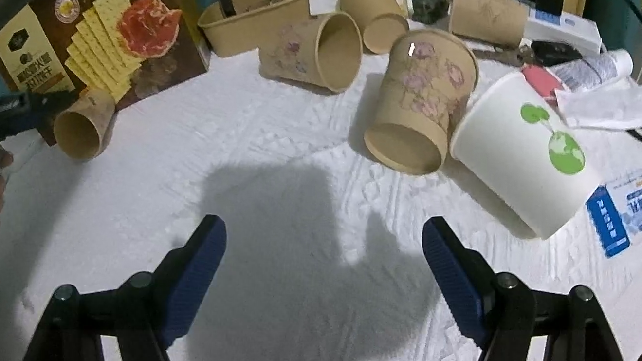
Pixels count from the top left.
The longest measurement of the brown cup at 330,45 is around 0.089 meters.
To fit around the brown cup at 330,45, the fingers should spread 0.062 meters.
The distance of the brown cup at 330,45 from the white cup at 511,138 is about 0.193 meters.
